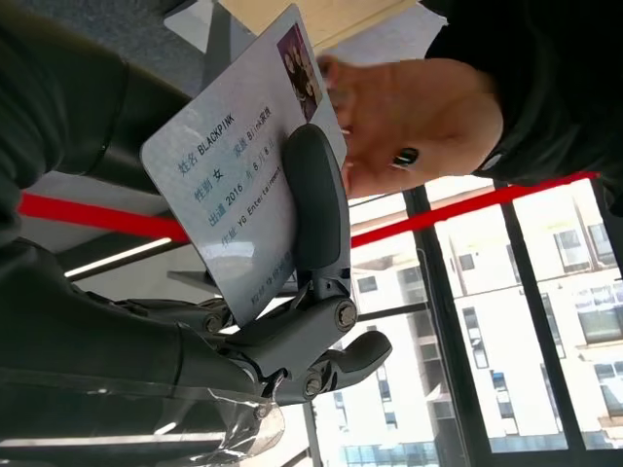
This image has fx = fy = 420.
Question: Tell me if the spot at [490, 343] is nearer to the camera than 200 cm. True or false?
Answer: false

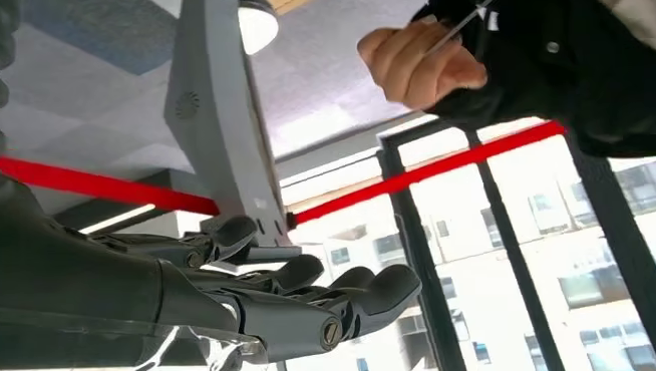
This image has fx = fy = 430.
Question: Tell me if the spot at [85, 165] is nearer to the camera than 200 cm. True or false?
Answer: false

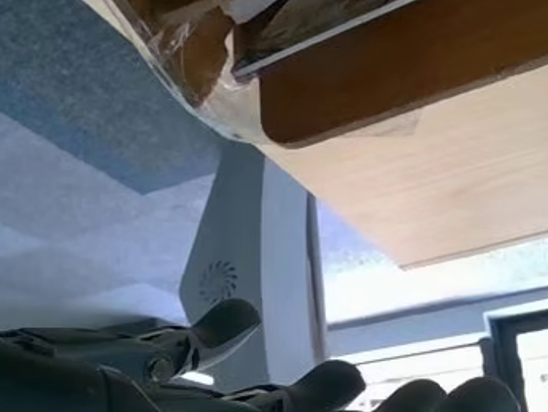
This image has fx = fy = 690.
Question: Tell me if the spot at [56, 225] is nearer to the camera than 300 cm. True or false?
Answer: true

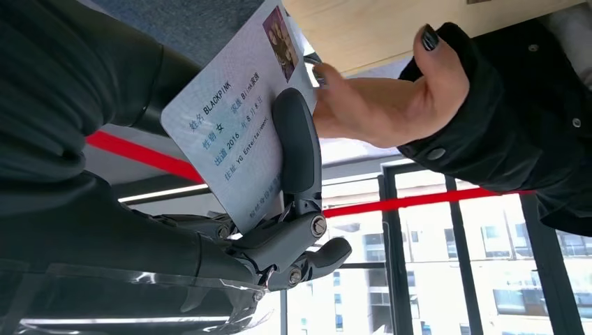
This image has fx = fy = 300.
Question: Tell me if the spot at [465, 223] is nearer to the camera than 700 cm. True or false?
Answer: true

